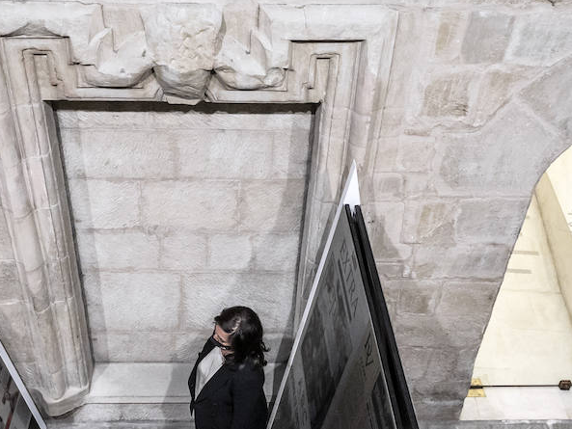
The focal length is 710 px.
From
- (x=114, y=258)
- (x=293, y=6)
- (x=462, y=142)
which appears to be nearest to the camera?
(x=293, y=6)

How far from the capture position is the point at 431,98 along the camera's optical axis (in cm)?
284

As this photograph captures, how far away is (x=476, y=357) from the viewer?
418 cm

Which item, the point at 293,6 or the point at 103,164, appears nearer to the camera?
the point at 293,6

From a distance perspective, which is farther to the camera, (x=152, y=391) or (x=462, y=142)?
(x=152, y=391)

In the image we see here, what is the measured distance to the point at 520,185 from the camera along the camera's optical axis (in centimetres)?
321

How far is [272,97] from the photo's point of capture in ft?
9.21

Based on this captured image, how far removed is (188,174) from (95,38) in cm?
92

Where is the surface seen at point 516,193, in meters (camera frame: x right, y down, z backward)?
(1.02, -0.10, -3.24)

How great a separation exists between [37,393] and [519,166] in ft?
9.12

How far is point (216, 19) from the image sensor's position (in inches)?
99.2

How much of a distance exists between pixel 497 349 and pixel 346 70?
282 centimetres

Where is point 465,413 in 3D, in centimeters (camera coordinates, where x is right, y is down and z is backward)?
(107, 119, -442)

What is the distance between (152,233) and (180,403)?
3.91 ft

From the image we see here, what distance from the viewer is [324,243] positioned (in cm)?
321

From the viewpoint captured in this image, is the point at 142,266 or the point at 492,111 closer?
the point at 492,111

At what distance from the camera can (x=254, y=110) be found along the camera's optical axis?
3101 millimetres

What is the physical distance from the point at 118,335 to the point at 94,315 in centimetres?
20

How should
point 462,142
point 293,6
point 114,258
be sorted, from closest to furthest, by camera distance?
1. point 293,6
2. point 462,142
3. point 114,258

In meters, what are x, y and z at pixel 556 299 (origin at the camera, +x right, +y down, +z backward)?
(1.96, 0.61, -5.36)

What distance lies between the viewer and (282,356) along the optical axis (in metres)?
4.18

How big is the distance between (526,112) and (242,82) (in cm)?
116

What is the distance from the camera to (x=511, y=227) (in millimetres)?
3356
